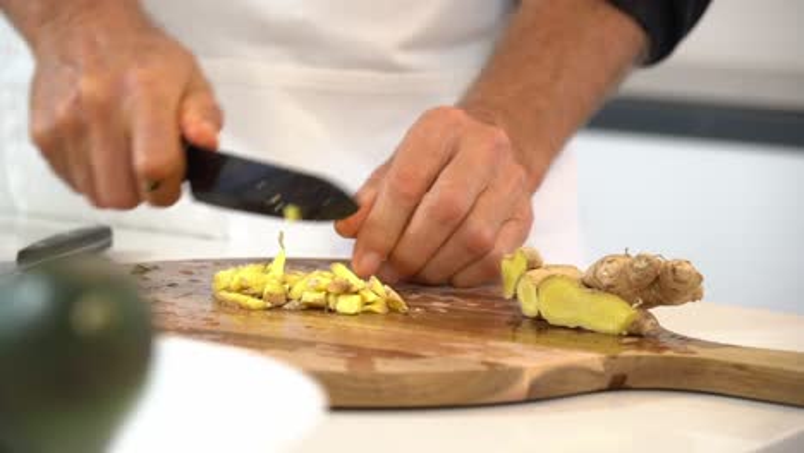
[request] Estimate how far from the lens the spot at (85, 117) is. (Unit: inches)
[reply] I'd estimate 54.1 in.
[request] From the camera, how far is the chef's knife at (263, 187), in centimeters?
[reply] Estimated at 129.7 cm.
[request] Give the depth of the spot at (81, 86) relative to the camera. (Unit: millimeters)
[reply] Depth: 1384 mm.
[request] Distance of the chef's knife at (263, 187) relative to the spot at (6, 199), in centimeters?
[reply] Approximately 52.8 cm.
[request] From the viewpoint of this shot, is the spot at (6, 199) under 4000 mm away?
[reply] yes
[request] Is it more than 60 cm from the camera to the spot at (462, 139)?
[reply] yes
